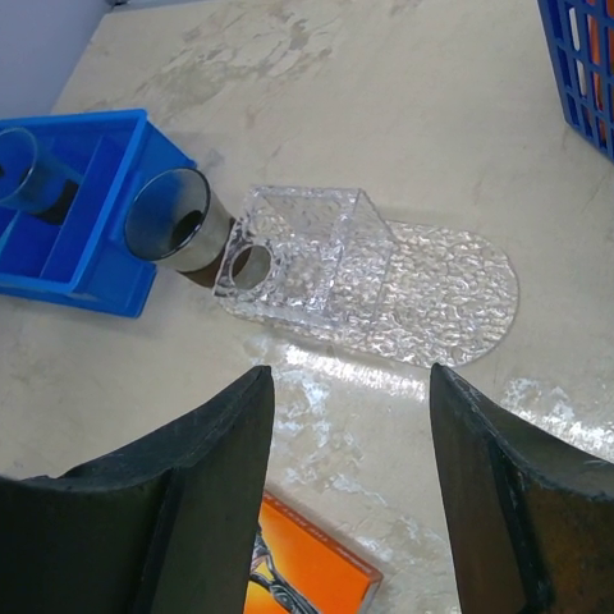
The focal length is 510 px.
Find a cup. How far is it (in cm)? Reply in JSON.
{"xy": [39, 186], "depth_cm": 51.0}
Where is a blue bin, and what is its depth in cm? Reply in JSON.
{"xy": [15, 259], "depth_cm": 55.7}
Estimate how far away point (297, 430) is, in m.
0.408
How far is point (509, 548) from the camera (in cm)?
7.2
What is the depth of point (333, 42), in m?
0.549
